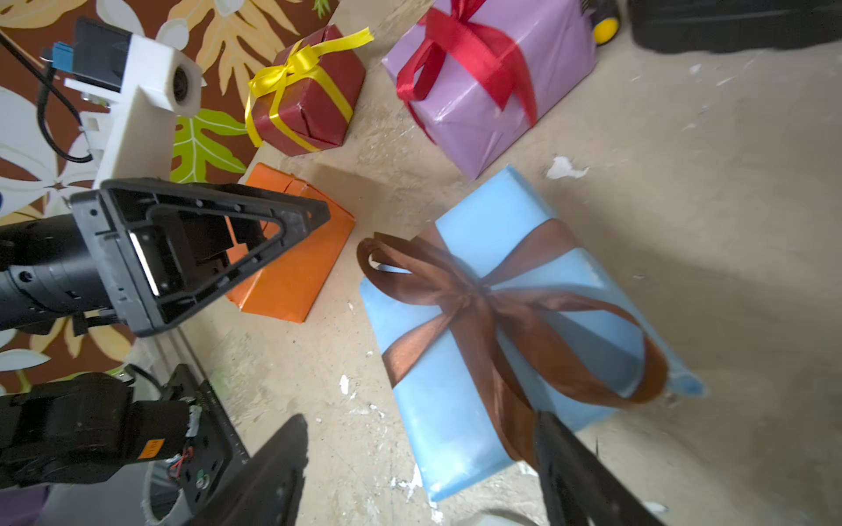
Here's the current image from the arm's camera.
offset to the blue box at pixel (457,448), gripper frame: Right 1.8 centimetres, then down 5.5 centimetres, then forward 3.0 centimetres.
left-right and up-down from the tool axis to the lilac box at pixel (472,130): Right 4.2 centimetres, then up 7.0 centimetres.
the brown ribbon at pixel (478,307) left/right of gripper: Right.
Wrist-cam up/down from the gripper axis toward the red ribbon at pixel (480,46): Up.
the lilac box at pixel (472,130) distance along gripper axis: 20.3 centimetres.
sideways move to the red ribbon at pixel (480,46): Right 4.3 centimetres.
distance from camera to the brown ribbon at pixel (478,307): 15.9 centimetres.
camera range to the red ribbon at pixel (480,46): 21.7 centimetres.
